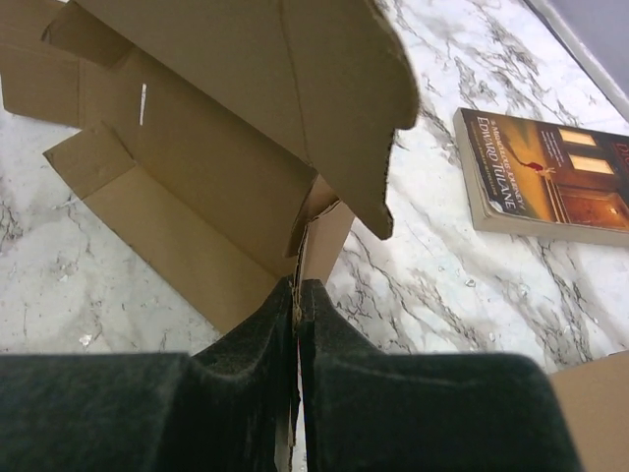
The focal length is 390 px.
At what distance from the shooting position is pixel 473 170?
1.084 ft

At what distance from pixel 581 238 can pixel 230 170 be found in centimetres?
29.5

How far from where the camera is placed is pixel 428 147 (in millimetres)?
354

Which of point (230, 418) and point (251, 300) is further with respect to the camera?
point (251, 300)

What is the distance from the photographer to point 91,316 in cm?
23.7

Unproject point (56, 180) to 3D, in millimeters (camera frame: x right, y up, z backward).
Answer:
(-188, 41, -276)

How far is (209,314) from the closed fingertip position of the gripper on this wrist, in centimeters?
12.0

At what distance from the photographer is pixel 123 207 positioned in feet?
0.893

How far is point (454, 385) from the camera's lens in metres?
0.032

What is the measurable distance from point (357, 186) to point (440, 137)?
10.72 inches

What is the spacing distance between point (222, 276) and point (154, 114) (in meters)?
0.114

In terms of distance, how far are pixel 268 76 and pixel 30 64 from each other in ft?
0.774

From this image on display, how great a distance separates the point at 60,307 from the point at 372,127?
22.7cm

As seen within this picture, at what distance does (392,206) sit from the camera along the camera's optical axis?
31.5 centimetres

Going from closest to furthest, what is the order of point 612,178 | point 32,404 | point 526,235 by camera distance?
point 32,404 → point 526,235 → point 612,178

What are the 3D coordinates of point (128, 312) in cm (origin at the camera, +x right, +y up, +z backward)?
(-11.9, -4.7, -24.2)

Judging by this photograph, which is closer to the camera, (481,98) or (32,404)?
(32,404)

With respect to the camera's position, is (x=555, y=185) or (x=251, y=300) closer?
(x=251, y=300)

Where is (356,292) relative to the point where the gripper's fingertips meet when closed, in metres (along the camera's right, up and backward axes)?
(0.035, -0.021, -0.126)

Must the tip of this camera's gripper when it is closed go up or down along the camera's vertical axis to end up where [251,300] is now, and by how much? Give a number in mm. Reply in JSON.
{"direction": "down", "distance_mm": 21}

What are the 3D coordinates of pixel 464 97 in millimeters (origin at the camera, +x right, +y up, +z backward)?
(153, 145, -398)

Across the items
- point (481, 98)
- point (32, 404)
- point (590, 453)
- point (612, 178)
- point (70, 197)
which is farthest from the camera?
point (481, 98)

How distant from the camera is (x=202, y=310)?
24.9 centimetres

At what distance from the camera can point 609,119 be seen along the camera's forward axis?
42.4 cm

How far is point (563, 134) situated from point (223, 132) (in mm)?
336

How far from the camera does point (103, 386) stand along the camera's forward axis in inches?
1.27

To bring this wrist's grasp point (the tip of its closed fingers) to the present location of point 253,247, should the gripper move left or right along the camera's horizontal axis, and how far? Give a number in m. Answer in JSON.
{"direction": "left", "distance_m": 0.034}
